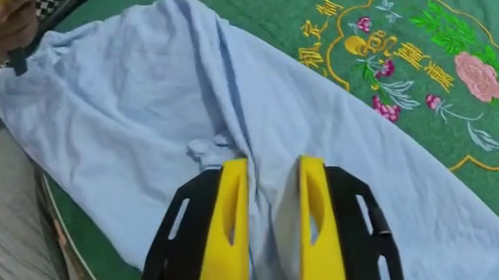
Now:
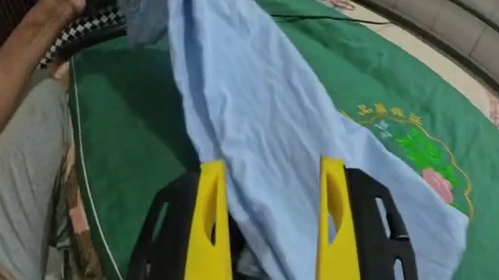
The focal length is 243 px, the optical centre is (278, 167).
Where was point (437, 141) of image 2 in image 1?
[465, 15]
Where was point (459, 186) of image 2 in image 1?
out of view
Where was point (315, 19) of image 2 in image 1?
out of view
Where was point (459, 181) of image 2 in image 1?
out of view
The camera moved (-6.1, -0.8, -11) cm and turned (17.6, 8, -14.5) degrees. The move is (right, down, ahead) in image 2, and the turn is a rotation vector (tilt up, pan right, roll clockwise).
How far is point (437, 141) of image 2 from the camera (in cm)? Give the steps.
In image 1: (465, 15)
Lens distortion: too large to triangulate
Depth ~ 47.8 cm
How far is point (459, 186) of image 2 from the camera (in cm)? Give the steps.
In image 1: out of view, so can't triangulate
Depth ~ 41.1 cm
